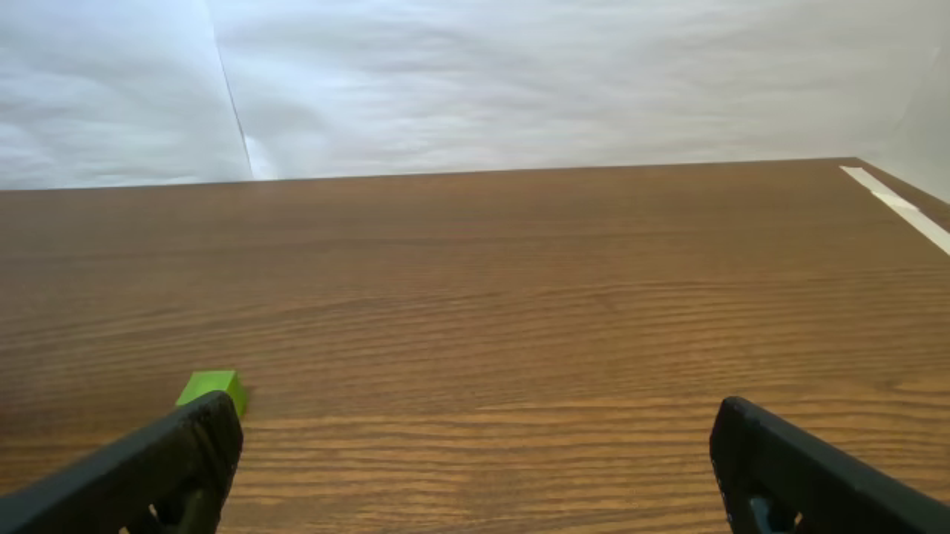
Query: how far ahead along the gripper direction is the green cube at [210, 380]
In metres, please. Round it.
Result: The green cube at [210, 380] is 0.16 metres ahead.
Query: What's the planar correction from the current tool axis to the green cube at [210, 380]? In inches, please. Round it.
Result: It's 7 inches left and 5 inches down.
